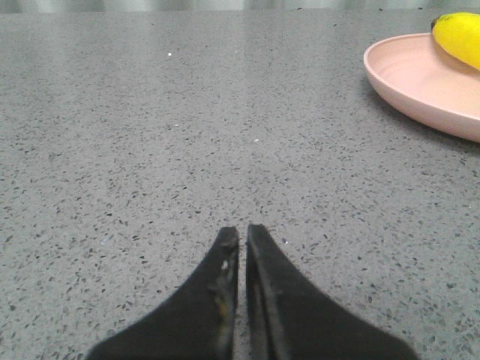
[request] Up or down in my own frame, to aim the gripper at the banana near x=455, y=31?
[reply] It's up.
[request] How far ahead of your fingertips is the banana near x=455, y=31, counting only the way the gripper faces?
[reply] 251 millimeters.
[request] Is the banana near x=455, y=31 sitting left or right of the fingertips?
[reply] Right, as far as I can tell.
